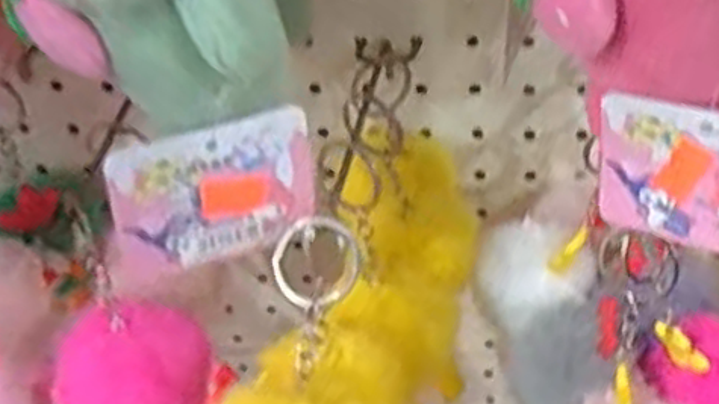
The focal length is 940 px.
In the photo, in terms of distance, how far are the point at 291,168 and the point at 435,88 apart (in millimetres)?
135

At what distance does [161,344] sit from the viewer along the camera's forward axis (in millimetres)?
380

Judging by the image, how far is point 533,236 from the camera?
0.405 meters

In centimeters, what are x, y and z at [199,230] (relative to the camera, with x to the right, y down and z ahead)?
(-5.0, 0.9, 31.4)

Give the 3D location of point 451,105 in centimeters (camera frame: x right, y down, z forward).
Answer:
(4.4, -4.5, 44.0)

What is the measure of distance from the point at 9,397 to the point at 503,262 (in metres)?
0.211

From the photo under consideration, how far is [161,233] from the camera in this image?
307 millimetres

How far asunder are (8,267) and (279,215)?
6.53 inches

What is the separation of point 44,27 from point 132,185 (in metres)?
0.050

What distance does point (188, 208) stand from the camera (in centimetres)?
30.7

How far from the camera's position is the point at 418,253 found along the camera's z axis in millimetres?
396

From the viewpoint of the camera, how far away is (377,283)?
37.1cm

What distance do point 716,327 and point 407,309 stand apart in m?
0.123

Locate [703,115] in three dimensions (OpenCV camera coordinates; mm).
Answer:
(99, -25, 262)

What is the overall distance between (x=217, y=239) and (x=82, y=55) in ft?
0.231

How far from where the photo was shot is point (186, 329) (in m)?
0.389

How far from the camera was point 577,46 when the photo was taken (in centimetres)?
25.6

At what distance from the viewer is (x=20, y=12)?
28.2cm
